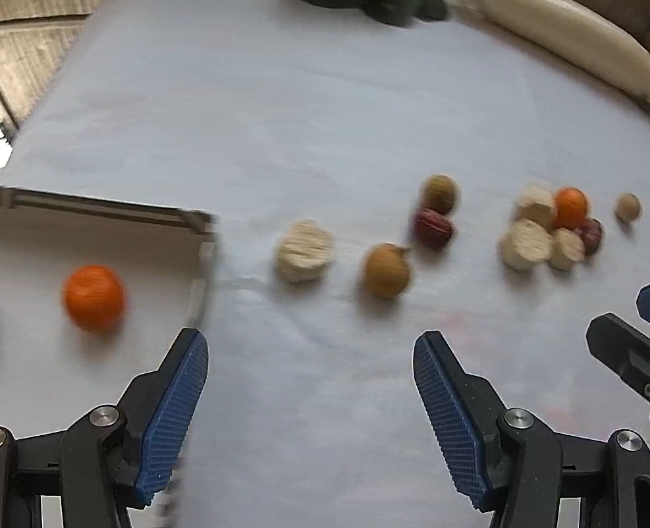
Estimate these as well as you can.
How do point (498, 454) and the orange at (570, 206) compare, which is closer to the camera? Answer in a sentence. Of point (498, 454) and the orange at (570, 206), the camera is closer to point (498, 454).
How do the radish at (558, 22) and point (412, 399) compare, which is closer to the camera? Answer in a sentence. Of the radish at (558, 22) and point (412, 399), the camera is closer to point (412, 399).
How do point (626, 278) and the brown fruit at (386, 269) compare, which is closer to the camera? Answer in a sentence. Of point (626, 278) and the brown fruit at (386, 269), the camera is closer to the brown fruit at (386, 269).
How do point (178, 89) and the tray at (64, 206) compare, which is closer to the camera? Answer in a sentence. Of point (178, 89) and the tray at (64, 206), the camera is closer to the tray at (64, 206).
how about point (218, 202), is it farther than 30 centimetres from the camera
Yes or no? No
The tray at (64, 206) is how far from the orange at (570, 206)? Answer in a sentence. The actual distance between the orange at (570, 206) and the tray at (64, 206) is close to 31.1 centimetres.
